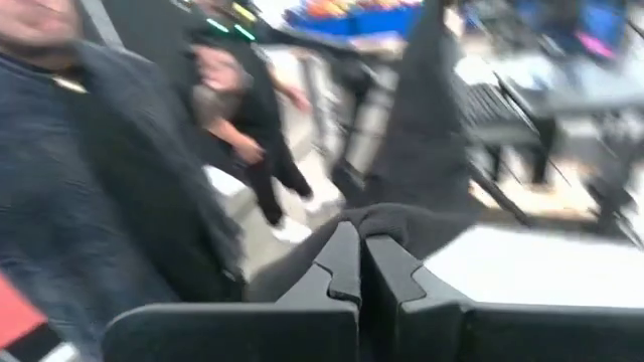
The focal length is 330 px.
<question>Which one is more distant from the lens: the spot at x=100, y=323 or the spot at x=412, y=290?</question>
<answer>spot at x=100, y=323</answer>
<question>Which one is more distant from the lens: the spot at x=581, y=348 or the spot at x=320, y=256?</question>
<answer>spot at x=320, y=256</answer>
<question>Which one is more distant from the lens: the spot at x=400, y=267 or the spot at x=514, y=316?</question>
<answer>spot at x=400, y=267</answer>
<question>the depth at the spot at x=343, y=288? (in m) No need to be exact. Digits only.</question>
<answer>0.06</answer>
<question>The spot at x=581, y=348 to the spot at x=320, y=256, how far? (in m) No need to be exact. Digits only.</question>
<answer>0.05</answer>
